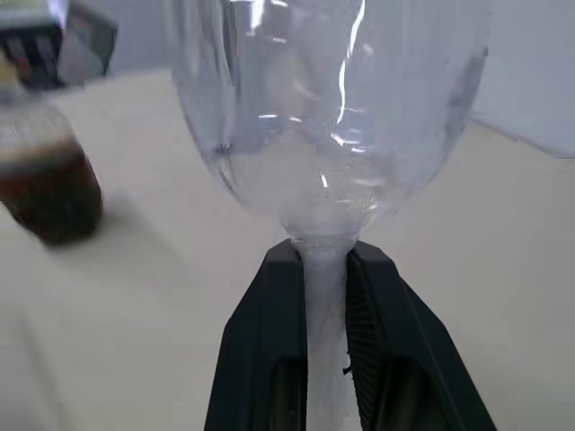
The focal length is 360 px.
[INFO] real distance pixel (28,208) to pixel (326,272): 29 centimeters
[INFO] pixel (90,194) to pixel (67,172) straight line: 3 centimeters
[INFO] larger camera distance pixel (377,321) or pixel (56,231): pixel (56,231)
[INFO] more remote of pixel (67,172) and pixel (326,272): pixel (67,172)
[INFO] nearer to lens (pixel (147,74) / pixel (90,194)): pixel (90,194)
